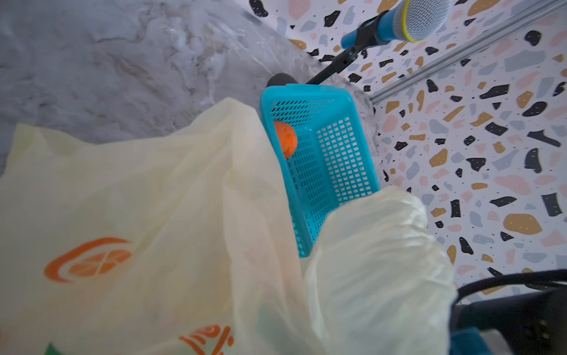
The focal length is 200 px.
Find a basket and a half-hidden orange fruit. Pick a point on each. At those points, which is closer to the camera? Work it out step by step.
Basket: pixel (329, 174), depth ≈ 47.6 cm
Half-hidden orange fruit: pixel (286, 133), depth ≈ 32.6 cm
Depths: 32.6 < 47.6
Closer: half-hidden orange fruit
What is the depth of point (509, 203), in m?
0.56
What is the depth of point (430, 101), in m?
0.68
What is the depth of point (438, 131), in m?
0.67
